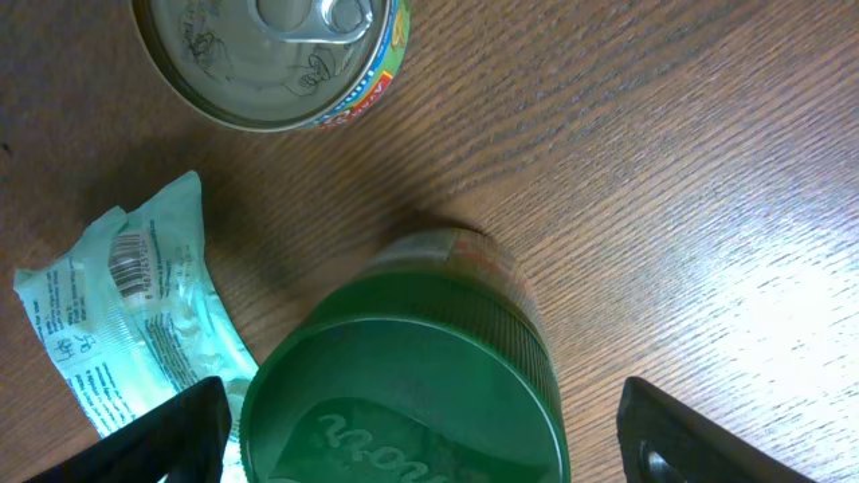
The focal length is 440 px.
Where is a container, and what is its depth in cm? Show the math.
Location: (263, 82)
Endpoints: (155, 65), (399, 65)
Size in pixels = 399 - 155 = 244 px
Real size ~ 7.2 cm
Distance = focal length * real size / size in pixels = 440 * 7.2 / 244 = 13.0 cm
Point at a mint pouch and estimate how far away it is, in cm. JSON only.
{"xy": [126, 313], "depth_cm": 14.0}
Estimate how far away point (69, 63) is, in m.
0.17
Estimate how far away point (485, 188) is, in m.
0.15
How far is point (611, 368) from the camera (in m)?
0.16
